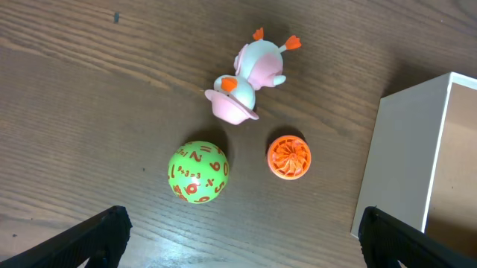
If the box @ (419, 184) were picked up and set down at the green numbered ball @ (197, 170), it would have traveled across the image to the left.
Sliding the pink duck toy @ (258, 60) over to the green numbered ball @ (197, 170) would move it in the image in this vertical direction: down.
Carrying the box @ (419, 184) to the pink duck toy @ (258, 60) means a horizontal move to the left in the frame.
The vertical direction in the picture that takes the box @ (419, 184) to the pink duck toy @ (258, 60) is up.
